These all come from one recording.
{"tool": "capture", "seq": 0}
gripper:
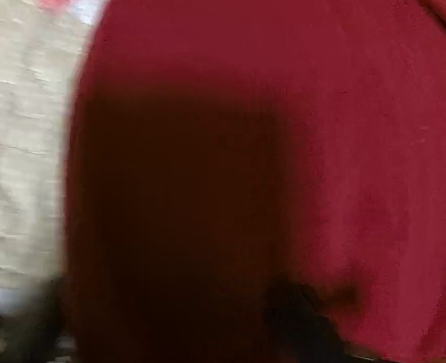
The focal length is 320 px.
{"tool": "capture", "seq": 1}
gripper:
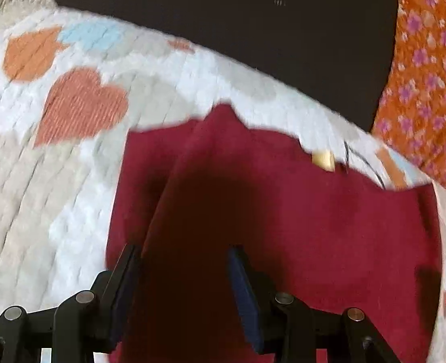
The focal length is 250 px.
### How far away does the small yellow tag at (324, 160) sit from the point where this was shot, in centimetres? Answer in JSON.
{"answer_cm": 24.4}

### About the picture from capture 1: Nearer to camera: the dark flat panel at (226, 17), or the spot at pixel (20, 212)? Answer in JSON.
{"answer": "spot at pixel (20, 212)"}

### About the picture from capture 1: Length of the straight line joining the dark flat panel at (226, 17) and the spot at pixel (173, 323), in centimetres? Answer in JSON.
{"answer_cm": 36.1}

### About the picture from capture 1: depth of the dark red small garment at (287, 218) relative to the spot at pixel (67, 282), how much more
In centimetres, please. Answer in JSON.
{"answer_cm": 4.9}

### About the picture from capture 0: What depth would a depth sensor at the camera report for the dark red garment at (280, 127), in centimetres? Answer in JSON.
{"answer_cm": 14.1}

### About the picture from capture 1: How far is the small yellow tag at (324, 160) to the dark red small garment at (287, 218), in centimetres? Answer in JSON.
{"answer_cm": 9.4}

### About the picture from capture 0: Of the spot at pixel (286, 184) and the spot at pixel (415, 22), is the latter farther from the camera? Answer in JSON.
{"answer": true}

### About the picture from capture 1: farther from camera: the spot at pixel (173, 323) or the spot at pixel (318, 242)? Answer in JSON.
{"answer": "spot at pixel (318, 242)"}

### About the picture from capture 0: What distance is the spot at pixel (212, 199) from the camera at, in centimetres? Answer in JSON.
{"answer_cm": 12.2}

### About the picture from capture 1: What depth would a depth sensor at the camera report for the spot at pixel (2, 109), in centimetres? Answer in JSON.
{"answer_cm": 15.9}

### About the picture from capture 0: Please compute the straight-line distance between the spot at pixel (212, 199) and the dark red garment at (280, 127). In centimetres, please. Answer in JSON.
{"answer_cm": 4.7}

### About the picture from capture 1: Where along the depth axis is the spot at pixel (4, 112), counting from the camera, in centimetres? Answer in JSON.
{"answer_cm": 15.9}

